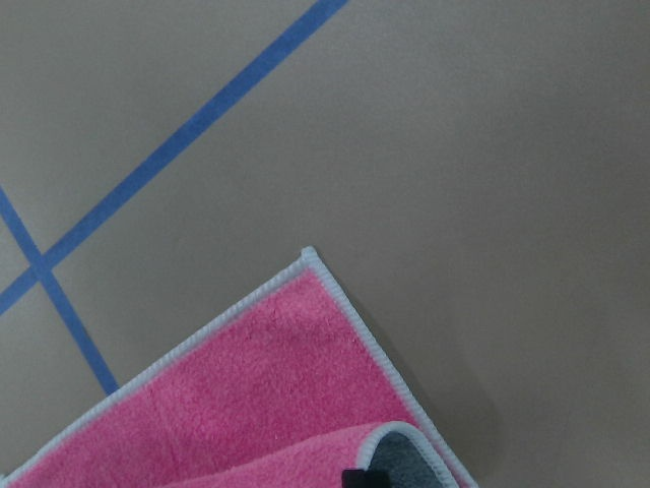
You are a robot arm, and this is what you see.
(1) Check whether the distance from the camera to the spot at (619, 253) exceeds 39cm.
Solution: no
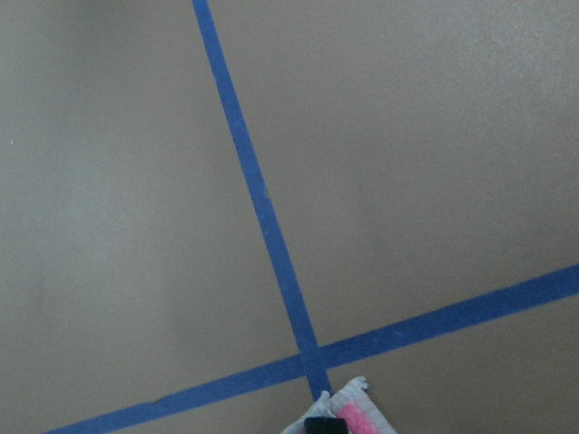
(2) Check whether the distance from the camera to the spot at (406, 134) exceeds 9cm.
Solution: yes
